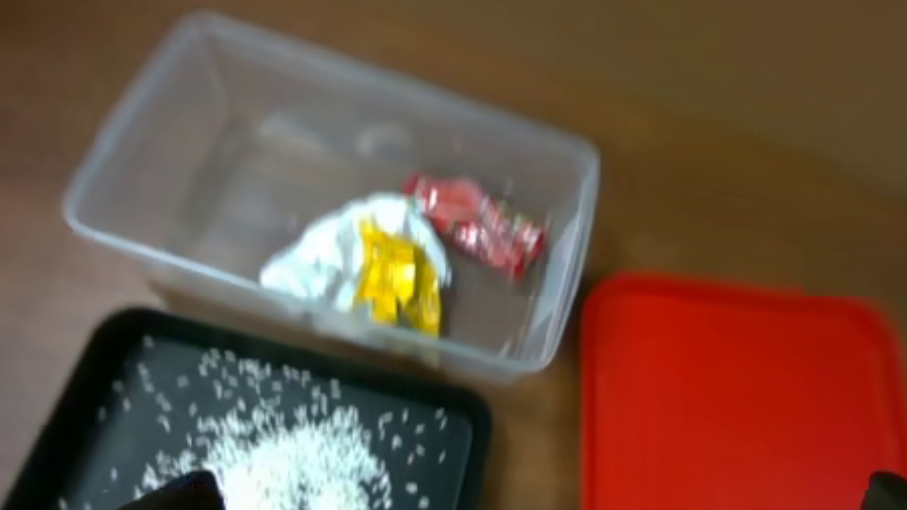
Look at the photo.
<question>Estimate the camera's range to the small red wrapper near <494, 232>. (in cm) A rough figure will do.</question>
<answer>53 cm</answer>
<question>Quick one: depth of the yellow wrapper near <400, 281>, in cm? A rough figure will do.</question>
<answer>47 cm</answer>
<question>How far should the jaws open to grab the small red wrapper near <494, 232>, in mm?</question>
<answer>48 mm</answer>
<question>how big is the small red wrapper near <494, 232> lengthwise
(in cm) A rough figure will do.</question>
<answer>12 cm</answer>
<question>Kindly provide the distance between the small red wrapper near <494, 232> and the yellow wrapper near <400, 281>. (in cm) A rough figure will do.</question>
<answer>9 cm</answer>
